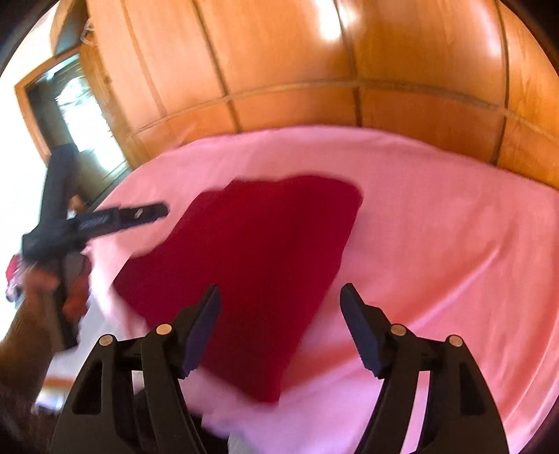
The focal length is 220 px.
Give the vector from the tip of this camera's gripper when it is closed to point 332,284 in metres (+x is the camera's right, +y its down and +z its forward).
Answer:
(0.057, 0.020, 0.092)

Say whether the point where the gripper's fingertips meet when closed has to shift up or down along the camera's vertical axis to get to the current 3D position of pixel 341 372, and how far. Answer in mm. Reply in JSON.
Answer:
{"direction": "down", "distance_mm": 87}

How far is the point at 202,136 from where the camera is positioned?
70.0cm

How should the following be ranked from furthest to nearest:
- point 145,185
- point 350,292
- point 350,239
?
point 145,185
point 350,239
point 350,292

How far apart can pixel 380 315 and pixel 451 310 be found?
0.156 m

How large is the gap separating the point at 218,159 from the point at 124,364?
1.687ft

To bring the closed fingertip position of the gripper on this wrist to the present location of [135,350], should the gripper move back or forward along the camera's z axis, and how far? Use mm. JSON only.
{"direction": "back", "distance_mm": 61}

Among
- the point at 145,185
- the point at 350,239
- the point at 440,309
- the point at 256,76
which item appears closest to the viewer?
the point at 440,309

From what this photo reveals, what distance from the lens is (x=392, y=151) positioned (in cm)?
35.5

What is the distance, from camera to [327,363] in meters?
0.164

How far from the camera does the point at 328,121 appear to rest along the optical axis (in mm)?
457

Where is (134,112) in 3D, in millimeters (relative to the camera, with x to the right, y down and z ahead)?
(-715, -589, 763)

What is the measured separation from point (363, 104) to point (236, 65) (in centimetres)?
34.2

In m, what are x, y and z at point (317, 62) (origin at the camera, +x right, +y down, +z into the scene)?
(0.085, -0.364, 0.350)

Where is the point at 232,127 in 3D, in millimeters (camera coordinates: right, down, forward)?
(-146, -328, 612)

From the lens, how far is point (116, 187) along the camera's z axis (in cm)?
56.7

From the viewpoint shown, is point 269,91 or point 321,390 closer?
point 321,390

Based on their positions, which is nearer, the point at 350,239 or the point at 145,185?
the point at 350,239

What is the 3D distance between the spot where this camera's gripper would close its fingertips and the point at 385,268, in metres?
0.146

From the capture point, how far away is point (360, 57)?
296 millimetres

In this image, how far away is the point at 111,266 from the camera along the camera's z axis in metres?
0.358

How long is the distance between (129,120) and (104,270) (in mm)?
932

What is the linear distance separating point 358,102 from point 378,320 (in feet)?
1.495

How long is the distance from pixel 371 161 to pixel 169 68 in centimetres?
70.4

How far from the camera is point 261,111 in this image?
521mm

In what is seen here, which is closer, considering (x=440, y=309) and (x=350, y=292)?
(x=350, y=292)

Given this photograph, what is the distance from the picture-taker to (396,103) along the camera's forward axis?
1.091 ft
